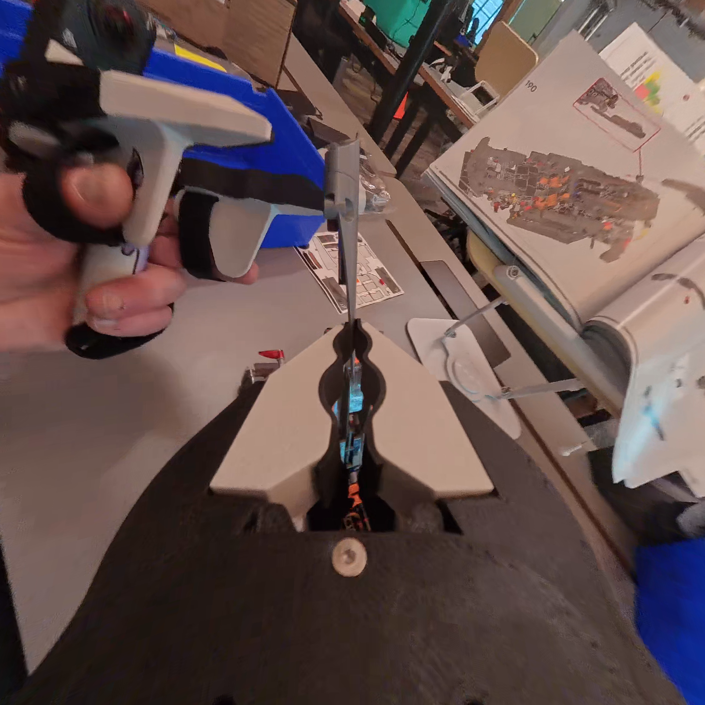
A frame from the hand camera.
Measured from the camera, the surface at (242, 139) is 10 cm away.
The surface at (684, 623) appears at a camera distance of 37 cm.
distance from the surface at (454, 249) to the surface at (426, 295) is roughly 206 cm
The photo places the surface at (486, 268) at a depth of 35 cm.
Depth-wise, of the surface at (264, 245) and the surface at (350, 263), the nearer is the surface at (350, 263).
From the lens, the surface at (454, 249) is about 237 cm away.
